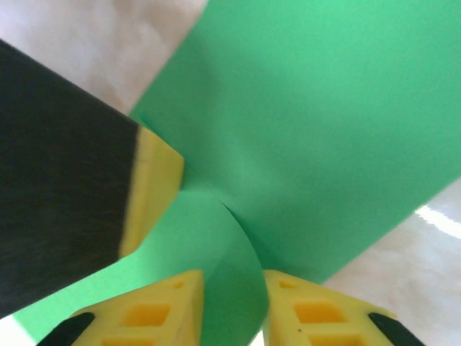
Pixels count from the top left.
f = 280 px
the green paper at 197,236 left or right of hand - left
depth of the green paper at 197,236 - 4 inches
